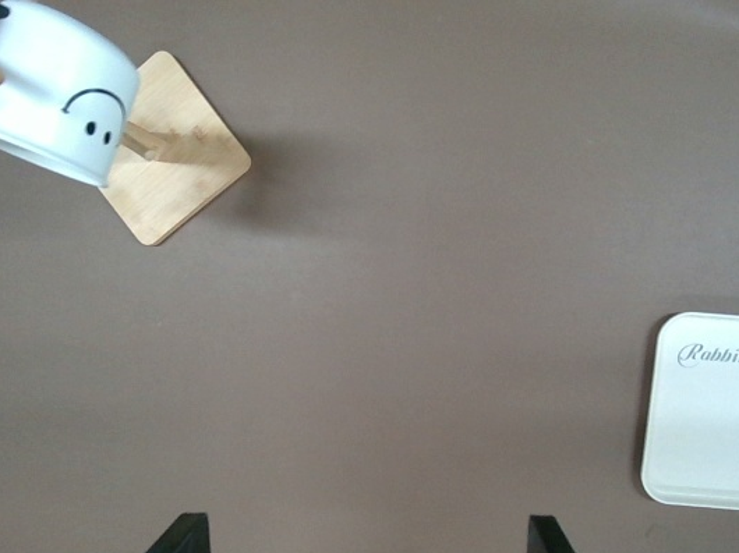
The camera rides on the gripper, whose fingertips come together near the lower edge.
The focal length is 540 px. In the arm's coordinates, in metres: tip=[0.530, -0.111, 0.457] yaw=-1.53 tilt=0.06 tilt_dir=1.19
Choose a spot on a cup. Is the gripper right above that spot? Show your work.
Cup: at (56, 114)
Spot straight below the gripper: (417, 367)
Gap right in the picture: about -0.207 m
Gap up in the picture: about 0.194 m
Picture right, in the arm's axes = (cos(yaw), sin(yaw)) = (cos(-1.53), sin(-1.53)) = (0.041, -0.999)
Picture up, in the arm's axes = (-sin(yaw), cos(yaw)) = (0.999, 0.041)
Move = gap right * picture right + gap up * picture up = -0.207 * (0.041, -0.999) + 0.194 * (0.999, 0.041) = (0.185, 0.215) m
New position = tip + move = (0.530, -0.111) + (0.185, 0.215) = (0.715, 0.104) m
Distance to move = sqrt(0.185^2 + 0.215^2) = 0.284 m
Lined up (within 0.02 m)? 0.284 >= 0.02, so no
